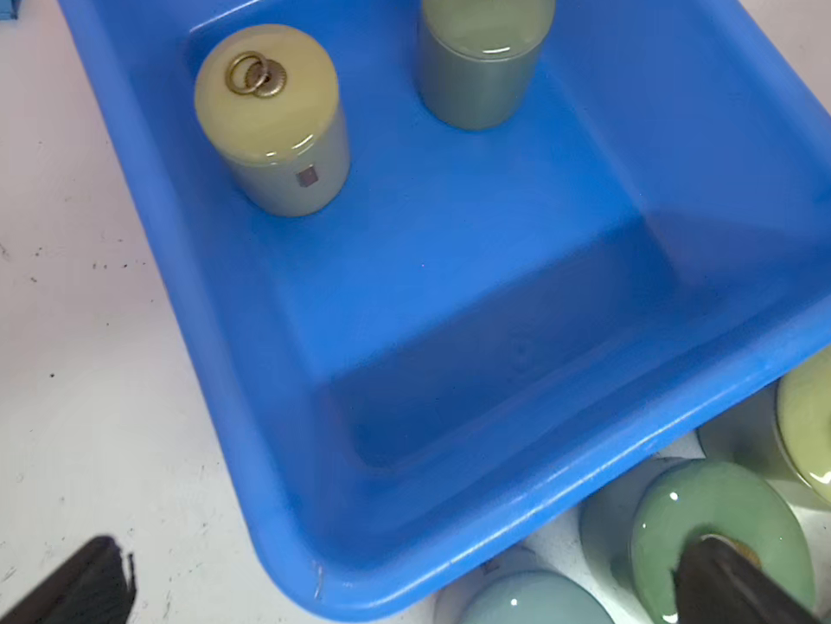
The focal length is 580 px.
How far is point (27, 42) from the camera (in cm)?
43.5
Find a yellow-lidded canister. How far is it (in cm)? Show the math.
Position in the image: (267, 83)
Endpoints: (205, 133), (342, 109)
Size in the image = sqrt((342 - 205)^2 + (133 - 109)^2) = 139 px
Physical size ≈ 7.4 cm
Depth = focal length * physical size / size in the image = 580 * 7.4 / 139 = 30.9 cm
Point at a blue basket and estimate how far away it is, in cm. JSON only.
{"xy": [555, 281], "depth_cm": 37.9}
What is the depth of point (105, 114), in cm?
27.6
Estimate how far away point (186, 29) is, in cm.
42.3
